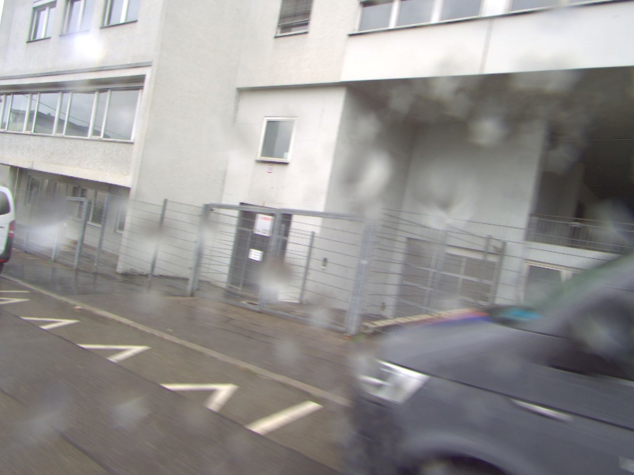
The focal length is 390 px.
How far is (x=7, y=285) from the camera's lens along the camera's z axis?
8091 millimetres

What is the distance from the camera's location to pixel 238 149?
1434cm

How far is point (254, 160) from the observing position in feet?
45.5

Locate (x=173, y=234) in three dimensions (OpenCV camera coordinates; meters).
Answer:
(-4.90, -0.08, 13.60)

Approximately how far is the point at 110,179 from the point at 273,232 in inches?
334

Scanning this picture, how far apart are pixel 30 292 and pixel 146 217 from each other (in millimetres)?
4980

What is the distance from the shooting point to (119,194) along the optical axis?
17.2 metres

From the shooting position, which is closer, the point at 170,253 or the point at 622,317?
the point at 622,317

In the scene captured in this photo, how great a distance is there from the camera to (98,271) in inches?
450

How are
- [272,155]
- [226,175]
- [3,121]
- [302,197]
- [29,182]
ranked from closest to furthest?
[302,197] → [272,155] → [226,175] → [3,121] → [29,182]

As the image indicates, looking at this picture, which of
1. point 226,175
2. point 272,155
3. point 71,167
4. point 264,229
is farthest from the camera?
point 71,167

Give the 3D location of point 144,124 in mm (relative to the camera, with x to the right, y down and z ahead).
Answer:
(-5426, -3422, 12721)

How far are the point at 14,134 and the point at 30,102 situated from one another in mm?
1833

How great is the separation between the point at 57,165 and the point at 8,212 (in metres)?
9.73

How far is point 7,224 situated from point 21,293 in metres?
1.80

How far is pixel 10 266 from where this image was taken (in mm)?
8209

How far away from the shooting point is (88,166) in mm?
15171

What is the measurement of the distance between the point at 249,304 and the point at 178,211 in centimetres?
627

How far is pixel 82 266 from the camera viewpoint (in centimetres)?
1169

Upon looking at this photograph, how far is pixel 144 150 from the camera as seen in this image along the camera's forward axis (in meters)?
12.7

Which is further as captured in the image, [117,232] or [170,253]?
[117,232]

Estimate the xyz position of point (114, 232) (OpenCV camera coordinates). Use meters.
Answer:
(-8.69, -0.20, 17.22)
